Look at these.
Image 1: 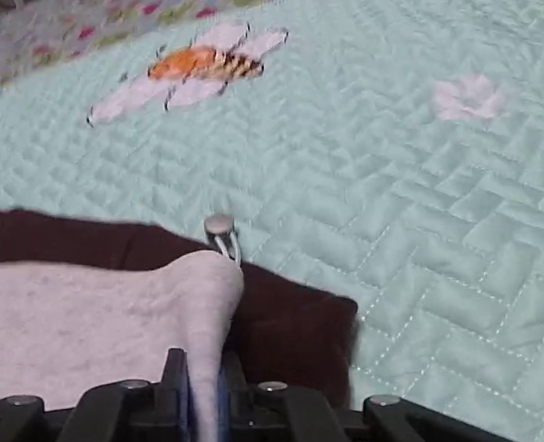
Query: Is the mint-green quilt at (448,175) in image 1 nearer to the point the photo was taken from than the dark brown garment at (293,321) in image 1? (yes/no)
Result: no
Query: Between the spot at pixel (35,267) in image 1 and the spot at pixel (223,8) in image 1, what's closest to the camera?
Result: the spot at pixel (35,267) in image 1
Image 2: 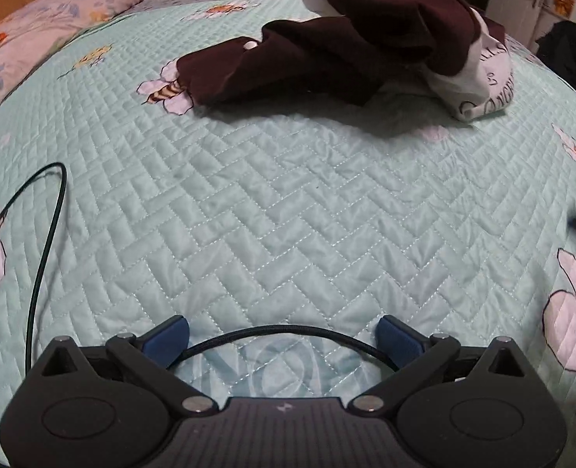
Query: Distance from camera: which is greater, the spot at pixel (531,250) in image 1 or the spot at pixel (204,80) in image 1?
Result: the spot at pixel (204,80) in image 1
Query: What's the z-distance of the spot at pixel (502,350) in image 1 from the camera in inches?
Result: about 6.3 inches
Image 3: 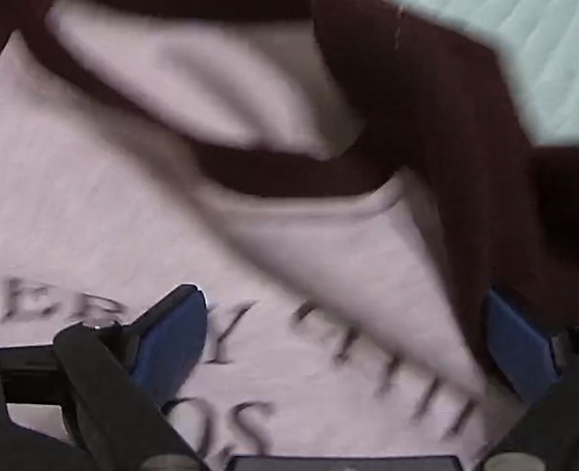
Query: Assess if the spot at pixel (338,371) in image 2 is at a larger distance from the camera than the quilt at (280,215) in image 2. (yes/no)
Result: no
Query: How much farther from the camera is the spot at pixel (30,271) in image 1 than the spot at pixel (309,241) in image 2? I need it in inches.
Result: 1.4 inches
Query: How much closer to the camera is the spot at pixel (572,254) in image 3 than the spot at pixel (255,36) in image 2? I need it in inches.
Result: 7.8 inches
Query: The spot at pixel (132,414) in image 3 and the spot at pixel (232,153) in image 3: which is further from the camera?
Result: the spot at pixel (232,153) in image 3
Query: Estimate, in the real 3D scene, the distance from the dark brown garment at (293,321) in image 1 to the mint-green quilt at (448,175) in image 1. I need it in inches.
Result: about 4.8 inches
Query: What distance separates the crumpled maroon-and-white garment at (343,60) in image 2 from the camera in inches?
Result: about 7.6 inches
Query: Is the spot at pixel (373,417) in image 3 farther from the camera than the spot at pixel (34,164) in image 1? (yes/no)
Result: no
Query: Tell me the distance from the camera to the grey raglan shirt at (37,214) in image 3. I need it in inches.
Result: about 7.1 inches
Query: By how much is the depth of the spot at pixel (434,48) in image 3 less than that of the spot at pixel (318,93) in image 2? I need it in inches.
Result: 3.4 inches
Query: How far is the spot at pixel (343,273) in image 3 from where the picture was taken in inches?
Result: about 6.8 inches
